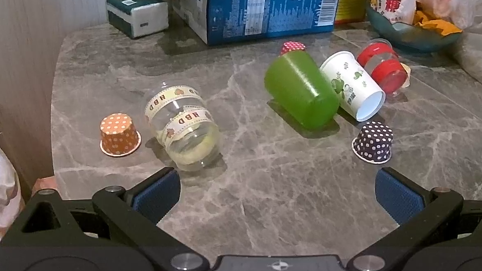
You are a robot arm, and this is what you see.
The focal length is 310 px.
Which of these is tinier in real life, the orange dotted cup at <119, 137> or the green cup at <296, 83>?
A) the orange dotted cup B) the green cup
Answer: A) the orange dotted cup
Which way across the photo must the orange dotted cup at <119, 137> be dragged so that it reaches the white paper cup at <360, 94>? Choose right or left.
A) right B) left
Answer: A) right
In terms of the image's left and right, which way does the green cup at <296, 83> go to reach the orange dotted cup at <119, 137>?
A) left B) right
Answer: A) left
Up or down in the image: which way must the white paper cup at <360, 94> move to reach the orange dotted cup at <119, 137>?
A) up B) down
Answer: B) down
To get the orange dotted cup at <119, 137> onto the green cup at <296, 83>, is the required image direction down or up?
A) up B) down
Answer: A) up
